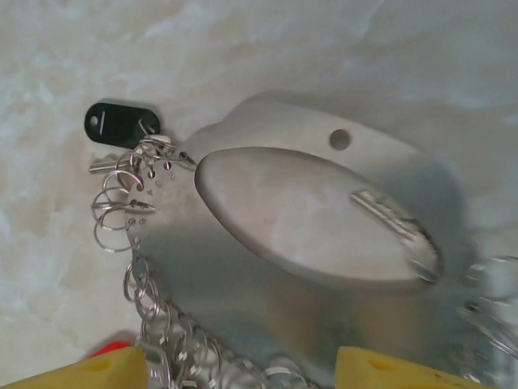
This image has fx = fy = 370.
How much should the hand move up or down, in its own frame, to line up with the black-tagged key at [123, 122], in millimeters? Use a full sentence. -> In the gripper frame, the vertical correction needed to align with the black-tagged key at [123, 122] is 38 millimeters up.
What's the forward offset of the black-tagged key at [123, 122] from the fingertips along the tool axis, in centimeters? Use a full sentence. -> In the pointing direction, the distance still to close between the jaws and the black-tagged key at [123, 122] is 13.4 centimeters.
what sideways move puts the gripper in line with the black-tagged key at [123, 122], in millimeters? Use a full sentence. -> The off-center distance of the black-tagged key at [123, 122] from the gripper centerline is 63 millimeters left.
